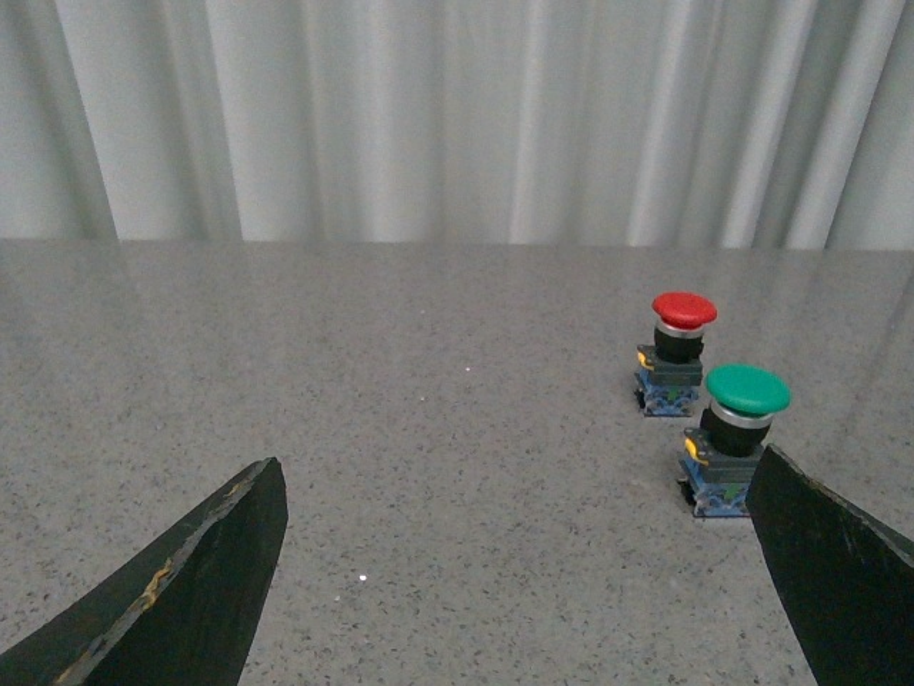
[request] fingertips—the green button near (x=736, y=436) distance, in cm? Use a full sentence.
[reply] Measured from the fingertips, the green button near (x=736, y=436) is 21.4 centimeters away.
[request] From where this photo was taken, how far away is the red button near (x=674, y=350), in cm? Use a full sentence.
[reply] The z-distance from the camera to the red button near (x=674, y=350) is 35.6 centimeters.
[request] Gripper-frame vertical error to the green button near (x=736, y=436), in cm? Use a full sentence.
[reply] In the gripper frame, the vertical correction needed to align with the green button near (x=736, y=436) is 10.3 centimeters down.
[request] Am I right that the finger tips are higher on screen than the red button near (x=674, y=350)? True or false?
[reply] False.
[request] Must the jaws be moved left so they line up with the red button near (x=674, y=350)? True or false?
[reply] False
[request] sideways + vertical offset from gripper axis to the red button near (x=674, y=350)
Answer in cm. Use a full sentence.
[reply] The in-plane displacement from the gripper axis to the red button near (x=674, y=350) amounts to 12.8 centimeters right and 10.8 centimeters down.
